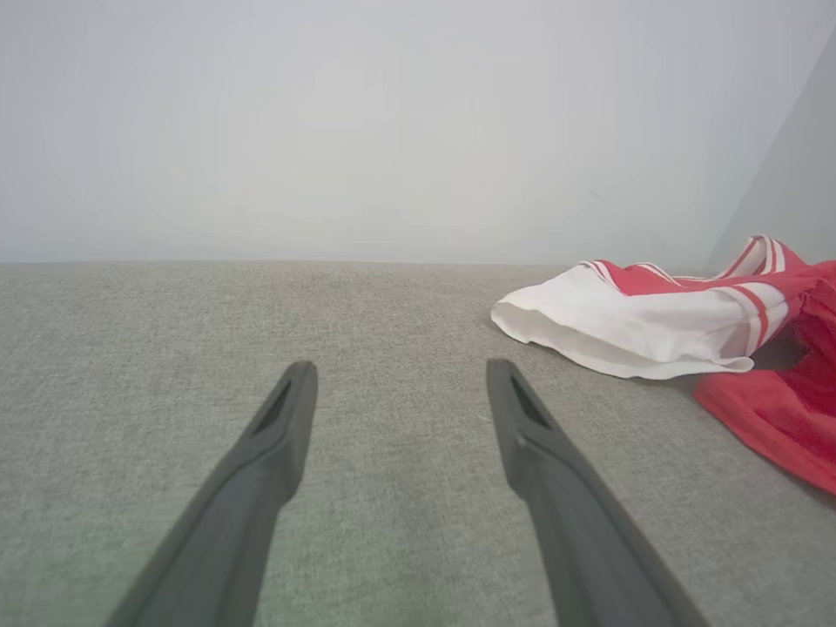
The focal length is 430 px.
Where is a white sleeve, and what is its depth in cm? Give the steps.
Location: (658, 336)
Edge pixels: (497, 302), (745, 348)
Size in the image = √((745 − 497)² + (348 − 302)²) = 252 px
Real size ≈ 13.4 cm
Distance from the camera = focal length × real size ÷ size in the image = 430 × 13.4 ÷ 252 = 22.9 cm
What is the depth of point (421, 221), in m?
0.500
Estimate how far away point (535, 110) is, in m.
0.456
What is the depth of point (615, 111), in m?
0.475
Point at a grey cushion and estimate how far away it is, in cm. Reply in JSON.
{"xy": [63, 381], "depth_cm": 17.7}
